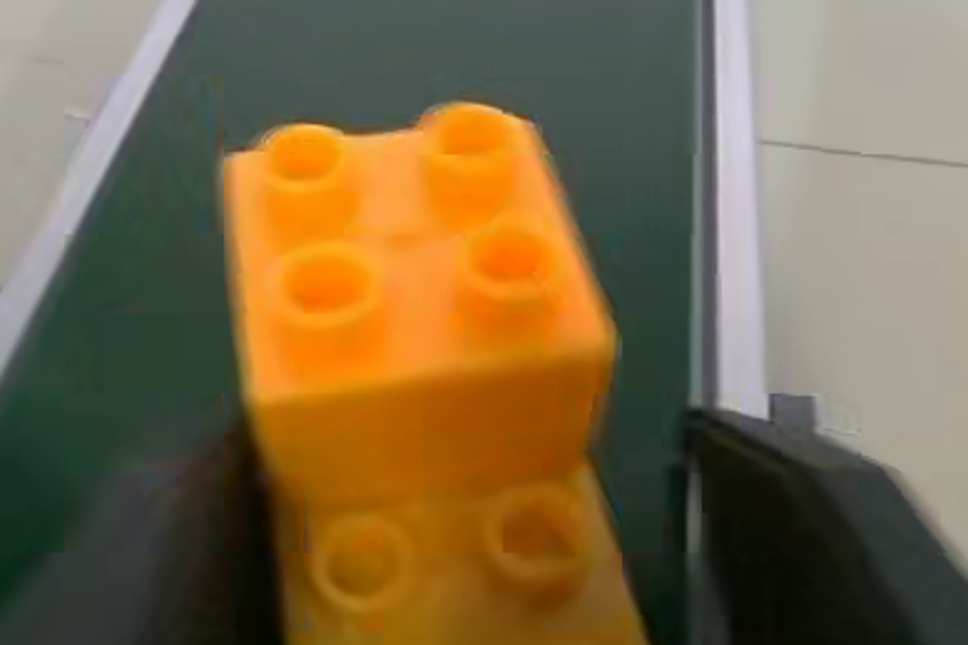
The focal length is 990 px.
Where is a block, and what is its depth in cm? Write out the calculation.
Location: (434, 479)
Edge pixels: (237, 327), (592, 281)
Span in the image = √((592 - 237)² + (327 - 281)²) = 358 px
Physical span ≈ 3.2 cm
Distance = focal length · physical span / span in the image = 990 · 3.2 / 358 = 8.8 cm
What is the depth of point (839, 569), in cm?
7.2
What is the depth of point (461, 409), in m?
0.087
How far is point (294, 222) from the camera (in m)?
0.098
